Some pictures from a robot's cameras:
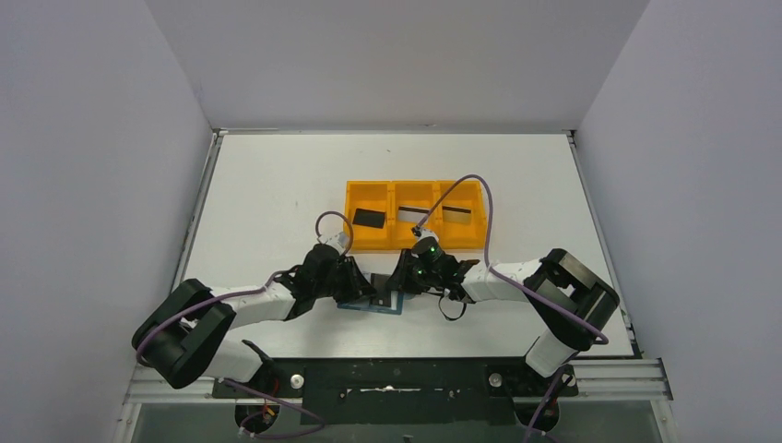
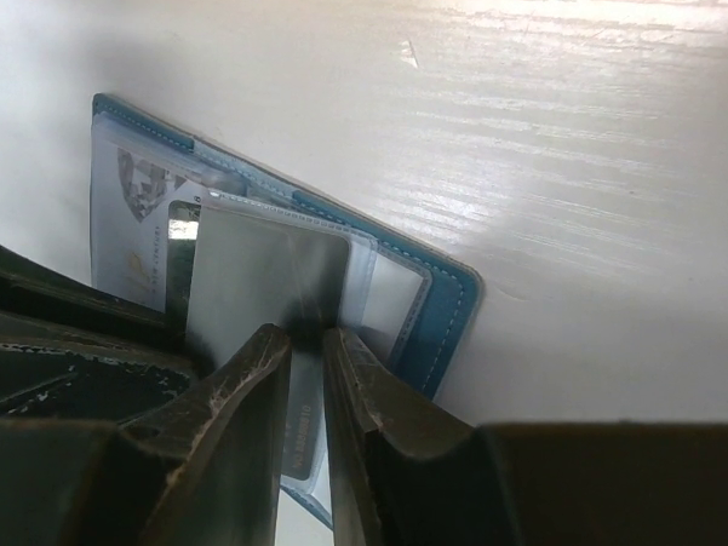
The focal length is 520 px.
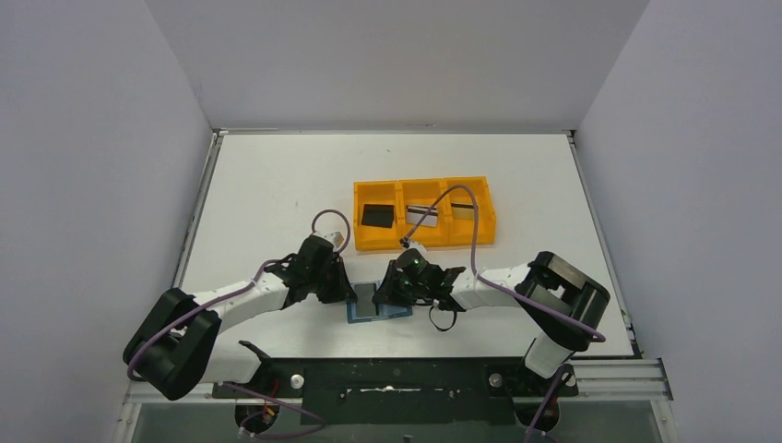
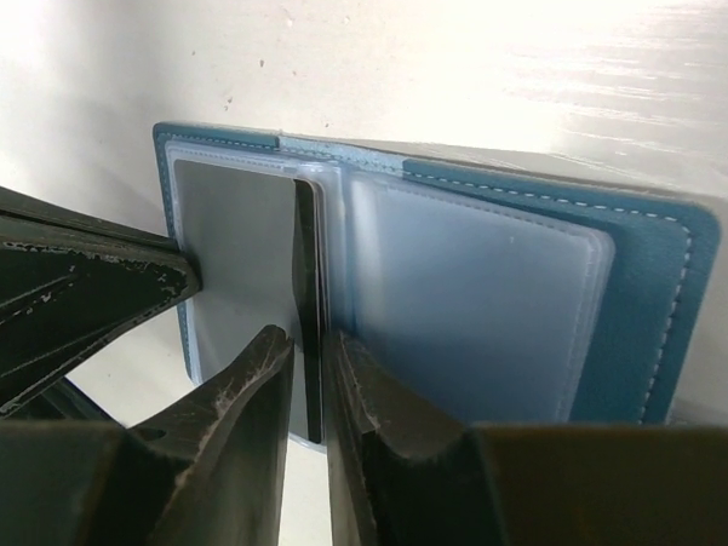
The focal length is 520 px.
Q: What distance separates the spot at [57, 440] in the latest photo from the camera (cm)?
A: 3.2 cm
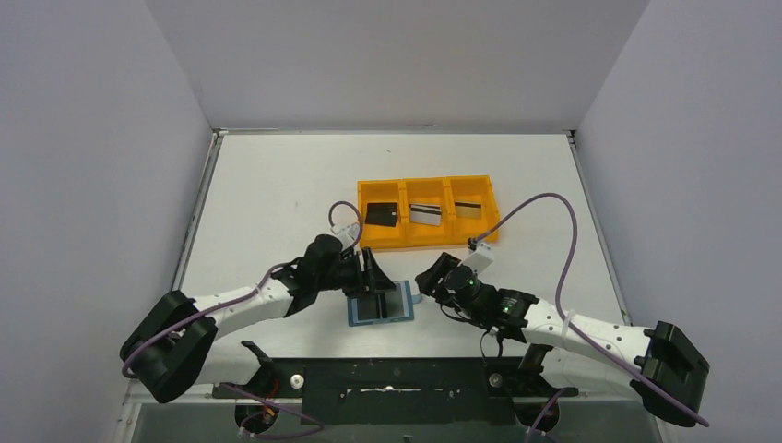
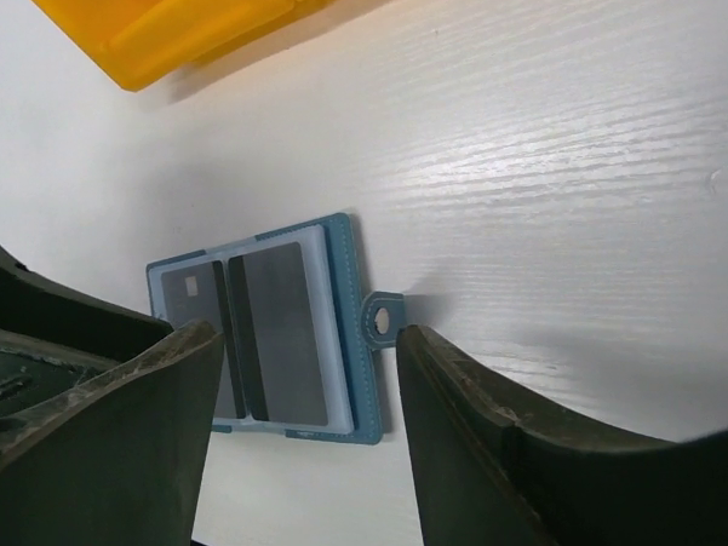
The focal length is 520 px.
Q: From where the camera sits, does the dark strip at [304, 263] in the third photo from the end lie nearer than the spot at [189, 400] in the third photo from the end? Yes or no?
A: no
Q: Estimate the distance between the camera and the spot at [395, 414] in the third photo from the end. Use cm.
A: 8.4 cm
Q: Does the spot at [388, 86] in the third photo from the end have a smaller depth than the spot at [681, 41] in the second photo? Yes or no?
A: no
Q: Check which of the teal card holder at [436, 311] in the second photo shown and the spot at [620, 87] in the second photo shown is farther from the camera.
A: the teal card holder at [436, 311] in the second photo shown
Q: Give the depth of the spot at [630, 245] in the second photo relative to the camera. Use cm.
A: 10.9 cm
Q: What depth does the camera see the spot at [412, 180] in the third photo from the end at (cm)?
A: 12.0 cm
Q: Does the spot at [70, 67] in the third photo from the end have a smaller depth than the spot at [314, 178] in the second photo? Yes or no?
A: no
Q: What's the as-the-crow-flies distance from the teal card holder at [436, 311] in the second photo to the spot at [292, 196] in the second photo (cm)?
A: 5.3 cm
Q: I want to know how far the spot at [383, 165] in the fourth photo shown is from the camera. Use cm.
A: 12.4 cm
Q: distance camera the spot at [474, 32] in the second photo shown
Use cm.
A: 11.3 cm
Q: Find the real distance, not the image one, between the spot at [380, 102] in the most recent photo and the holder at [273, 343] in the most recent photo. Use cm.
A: 12.6 cm
